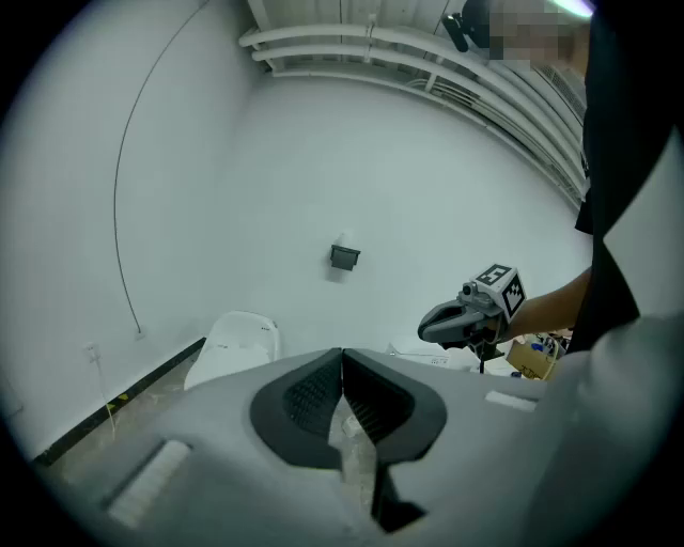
Between the point at <492, 297> and the point at <346, 294>, the lens is nearest to the point at <492, 297>.
Taking depth into account, the point at <442, 295> and the point at <346, 294> are 741 millimeters apart.
The photo places the point at <442, 295> at a depth of 1117 millimeters.
Along the camera's viewing axis, the point at <363, 274> is 1101 millimeters out.
From the lens, the point at <258, 274> is about 1103 millimeters away.
The distance between the lens and the point at <219, 214> is 1019 millimeters.
In this image, the depth of the point at <203, 258> is roughly 1078 millimeters.
